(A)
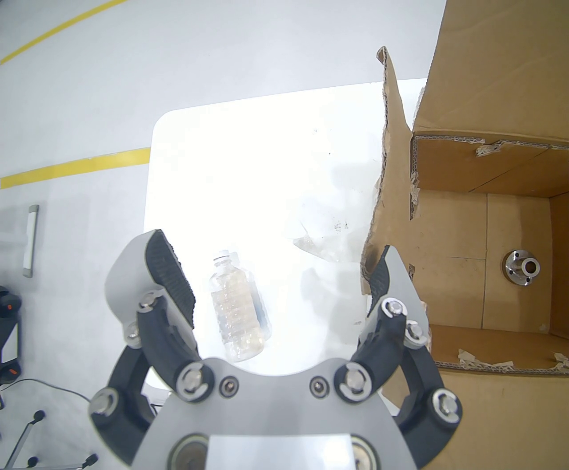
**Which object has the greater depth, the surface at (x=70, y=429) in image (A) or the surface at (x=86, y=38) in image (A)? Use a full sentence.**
From the camera's viewpoint, the farther of the surface at (x=70, y=429) in image (A) and the surface at (x=86, y=38) in image (A) is the surface at (x=86, y=38) in image (A).

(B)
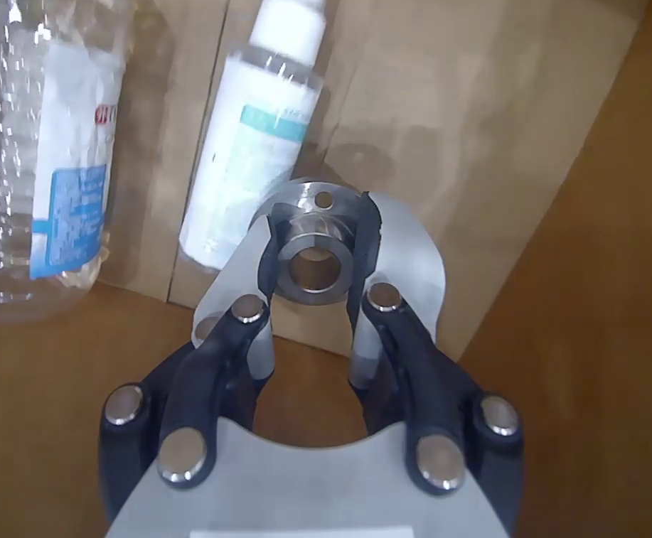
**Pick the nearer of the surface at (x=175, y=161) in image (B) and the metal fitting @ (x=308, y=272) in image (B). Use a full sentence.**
Between the metal fitting @ (x=308, y=272) in image (B) and the surface at (x=175, y=161) in image (B), the nearer to the camera turns out to be the metal fitting @ (x=308, y=272) in image (B).

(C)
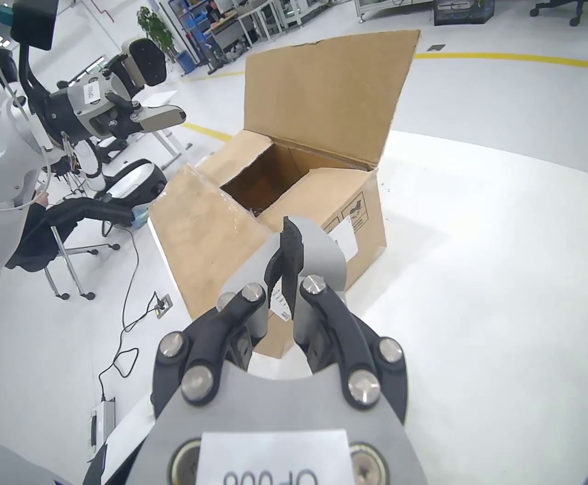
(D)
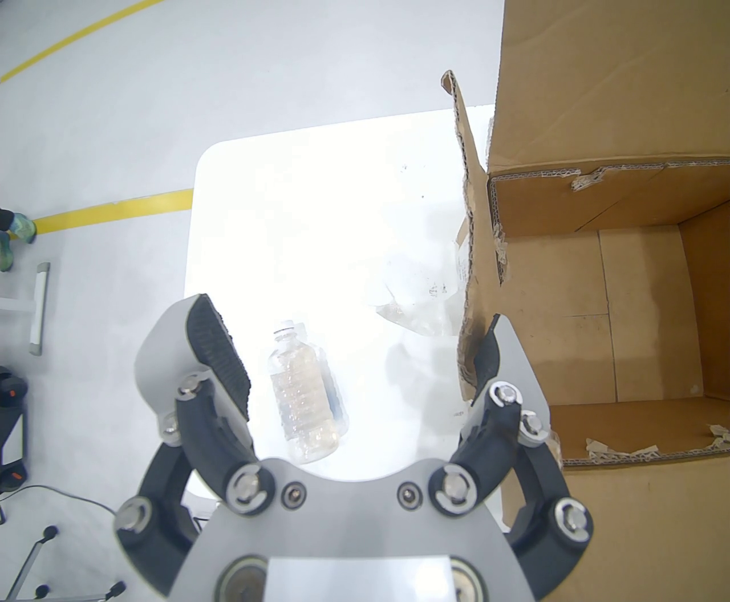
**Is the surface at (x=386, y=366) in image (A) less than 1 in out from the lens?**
no

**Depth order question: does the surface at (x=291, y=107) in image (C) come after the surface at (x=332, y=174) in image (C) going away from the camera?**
yes

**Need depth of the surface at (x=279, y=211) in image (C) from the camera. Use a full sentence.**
From where the picture was taken, the surface at (x=279, y=211) in image (C) is about 10.8 in away.

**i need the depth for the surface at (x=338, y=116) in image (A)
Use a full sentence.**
The surface at (x=338, y=116) in image (A) sits 15.9 in from the camera.

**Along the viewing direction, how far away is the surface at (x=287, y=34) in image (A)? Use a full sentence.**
The distance between the camera and the surface at (x=287, y=34) in image (A) comes out to 44.7 in.

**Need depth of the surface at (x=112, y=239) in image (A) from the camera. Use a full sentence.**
The picture puts the surface at (x=112, y=239) in image (A) at a depth of 47.3 in.

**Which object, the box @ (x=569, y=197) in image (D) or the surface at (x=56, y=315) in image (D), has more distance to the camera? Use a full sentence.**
Comparing the surface at (x=56, y=315) in image (D) and the box @ (x=569, y=197) in image (D), the more distant object is the surface at (x=56, y=315) in image (D).

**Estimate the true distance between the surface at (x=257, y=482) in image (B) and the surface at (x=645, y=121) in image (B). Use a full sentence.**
The distance separating the surface at (x=257, y=482) in image (B) and the surface at (x=645, y=121) in image (B) is roughly 6.9 in.

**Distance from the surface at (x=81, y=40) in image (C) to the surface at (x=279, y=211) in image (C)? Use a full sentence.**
Measured point to point, the surface at (x=279, y=211) in image (C) and the surface at (x=81, y=40) in image (C) are 283.2 in apart.

